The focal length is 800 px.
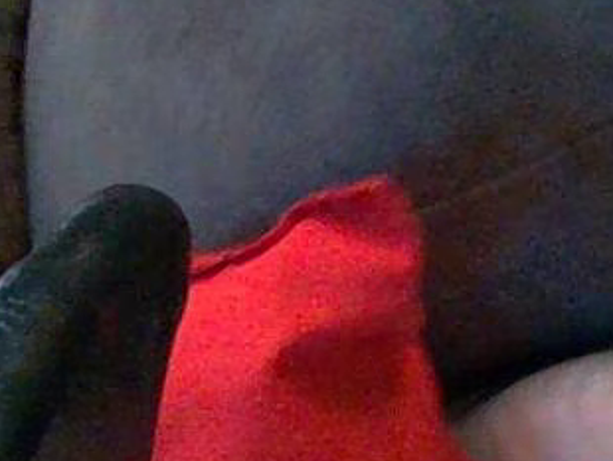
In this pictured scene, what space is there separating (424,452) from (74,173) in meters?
0.150

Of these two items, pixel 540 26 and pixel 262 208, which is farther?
pixel 262 208

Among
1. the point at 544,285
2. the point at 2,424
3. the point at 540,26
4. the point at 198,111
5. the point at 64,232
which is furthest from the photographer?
the point at 198,111

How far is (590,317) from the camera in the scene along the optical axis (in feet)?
0.652

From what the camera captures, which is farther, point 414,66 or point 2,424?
point 414,66

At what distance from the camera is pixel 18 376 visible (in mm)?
64

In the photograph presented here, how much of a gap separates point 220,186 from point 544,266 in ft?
0.287

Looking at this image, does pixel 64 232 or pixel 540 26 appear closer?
pixel 64 232

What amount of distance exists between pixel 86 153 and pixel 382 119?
0.416 feet

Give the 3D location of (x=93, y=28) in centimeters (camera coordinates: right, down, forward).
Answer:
(-7.5, -7.2, 29.1)

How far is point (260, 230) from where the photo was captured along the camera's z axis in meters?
0.212

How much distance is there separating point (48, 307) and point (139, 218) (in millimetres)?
21

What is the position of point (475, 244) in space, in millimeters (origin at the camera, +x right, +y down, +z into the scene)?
(41, 3, 189)

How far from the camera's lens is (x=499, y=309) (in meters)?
0.201

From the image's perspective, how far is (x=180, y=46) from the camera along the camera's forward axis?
24.1cm

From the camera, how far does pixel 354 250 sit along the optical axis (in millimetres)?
196

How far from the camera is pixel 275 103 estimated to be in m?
0.205

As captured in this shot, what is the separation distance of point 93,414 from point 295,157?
0.445 feet

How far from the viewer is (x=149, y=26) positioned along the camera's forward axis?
0.258 m

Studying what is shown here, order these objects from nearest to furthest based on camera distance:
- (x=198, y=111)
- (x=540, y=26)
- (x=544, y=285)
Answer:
(x=540, y=26), (x=544, y=285), (x=198, y=111)

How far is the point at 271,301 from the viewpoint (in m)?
0.196

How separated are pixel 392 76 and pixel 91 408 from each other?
12.8 centimetres

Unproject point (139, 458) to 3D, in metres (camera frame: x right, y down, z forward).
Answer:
(-0.017, 0.023, 0.083)
